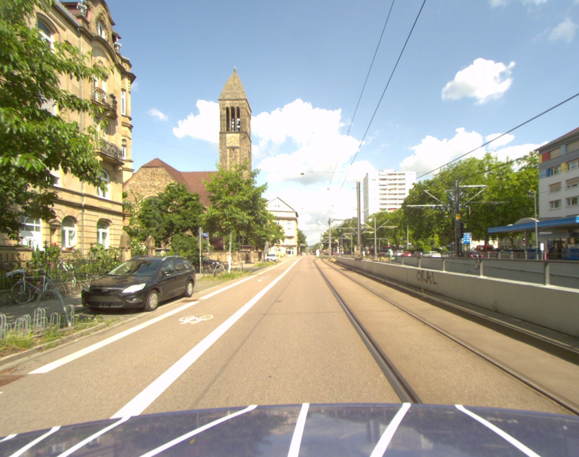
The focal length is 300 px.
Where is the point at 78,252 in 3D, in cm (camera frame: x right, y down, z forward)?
(-1239, 149, 1833)

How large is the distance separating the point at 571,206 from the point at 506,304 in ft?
181

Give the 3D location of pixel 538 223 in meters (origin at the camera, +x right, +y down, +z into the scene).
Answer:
(32.14, -0.57, 36.95)

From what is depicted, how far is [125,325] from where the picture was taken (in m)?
7.51

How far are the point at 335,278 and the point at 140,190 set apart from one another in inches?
2121

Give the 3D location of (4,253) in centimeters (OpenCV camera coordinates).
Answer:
(-1185, 111, 1314)

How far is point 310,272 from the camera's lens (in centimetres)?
2393

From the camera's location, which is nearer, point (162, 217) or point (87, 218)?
point (87, 218)

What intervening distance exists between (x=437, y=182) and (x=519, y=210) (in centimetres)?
1579

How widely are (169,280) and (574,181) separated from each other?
195 ft

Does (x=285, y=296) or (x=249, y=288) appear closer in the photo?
(x=285, y=296)

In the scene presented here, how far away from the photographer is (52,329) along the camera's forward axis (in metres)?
6.70

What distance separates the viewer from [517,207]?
55697 mm

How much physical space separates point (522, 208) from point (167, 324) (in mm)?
68234

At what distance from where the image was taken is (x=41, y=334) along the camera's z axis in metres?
6.43

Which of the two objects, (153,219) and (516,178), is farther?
(516,178)

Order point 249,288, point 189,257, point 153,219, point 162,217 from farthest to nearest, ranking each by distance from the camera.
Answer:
1. point 153,219
2. point 162,217
3. point 189,257
4. point 249,288

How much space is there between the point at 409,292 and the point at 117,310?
921cm

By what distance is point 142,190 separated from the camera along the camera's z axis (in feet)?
198

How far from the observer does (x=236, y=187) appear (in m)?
21.1

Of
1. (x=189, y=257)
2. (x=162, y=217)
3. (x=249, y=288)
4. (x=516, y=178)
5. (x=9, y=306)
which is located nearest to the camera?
(x=9, y=306)

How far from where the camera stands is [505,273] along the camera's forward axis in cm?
1728

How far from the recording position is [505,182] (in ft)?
198
